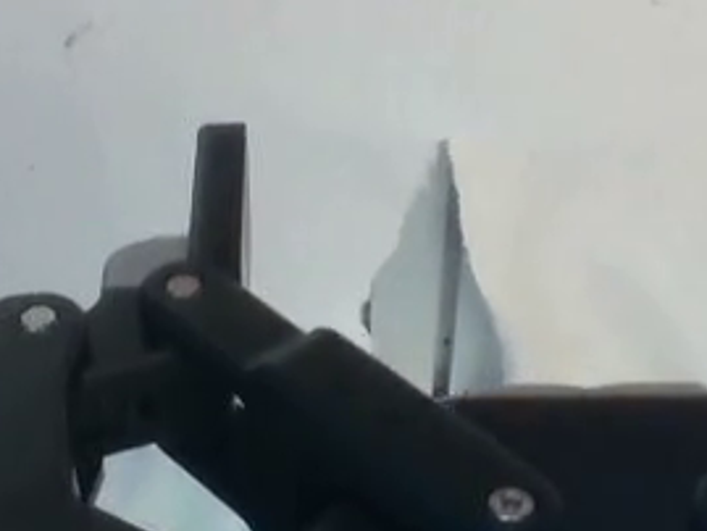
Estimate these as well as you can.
The distance between the lens and pixel (545, 14) is 63.2 cm.
In camera coordinates, pixel (392, 203) has a depth of 69.1 cm.
The camera depth at pixel (177, 195) is 68.3 cm.
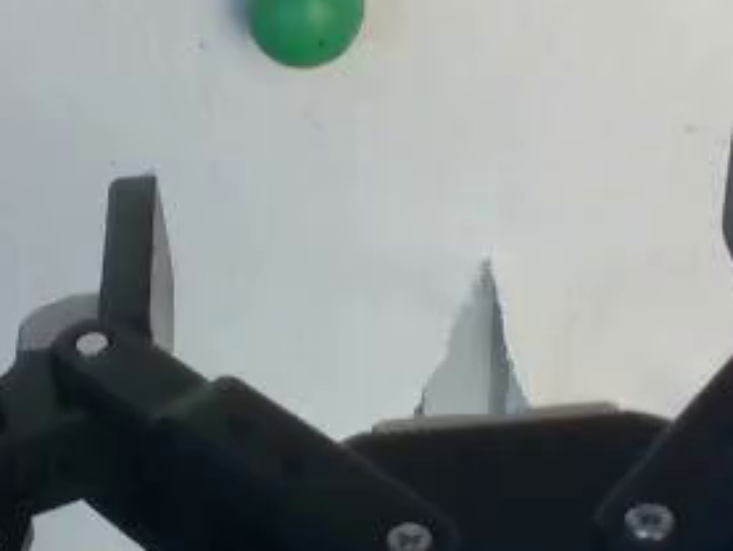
The distance between the lens and pixel (533, 333) is 73.7 cm.
In camera coordinates, pixel (573, 177) has a depth of 67.9 cm.
The camera depth at pixel (346, 373) is 75.1 cm.
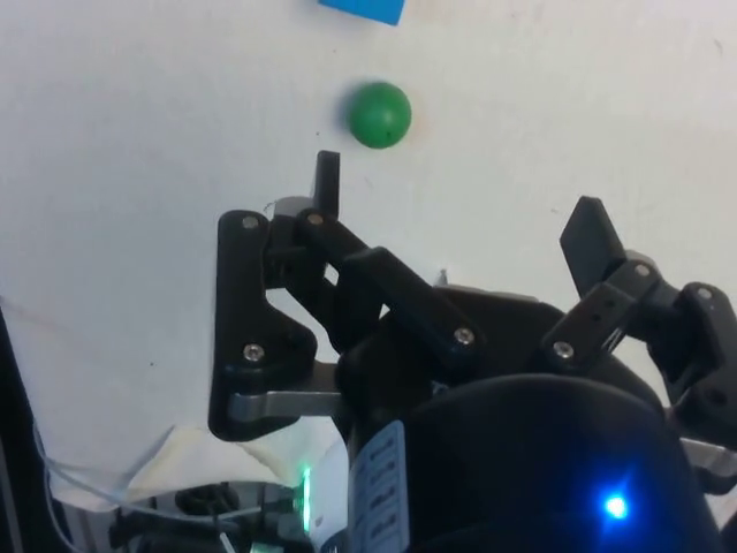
The distance between the lens and pixel (205, 508) is 80.0 cm.
In camera coordinates, pixel (356, 179) has a depth of 53.7 cm.
The camera depth at pixel (179, 188) is 53.7 cm.
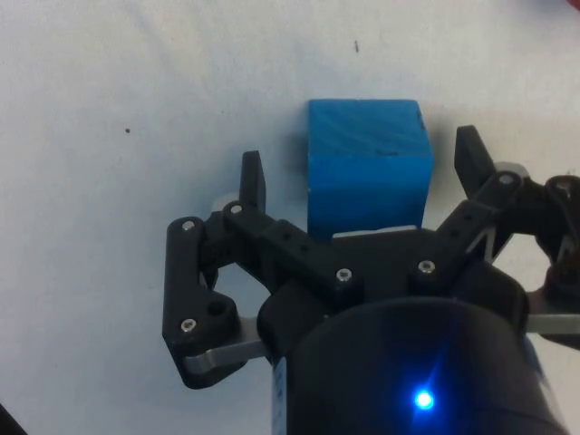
The distance between the lens and pixel (135, 78) is 24.6 cm.
In camera coordinates, pixel (161, 140) has a depth of 26.6 cm.
The camera depth at pixel (562, 50) is 23.5 cm.
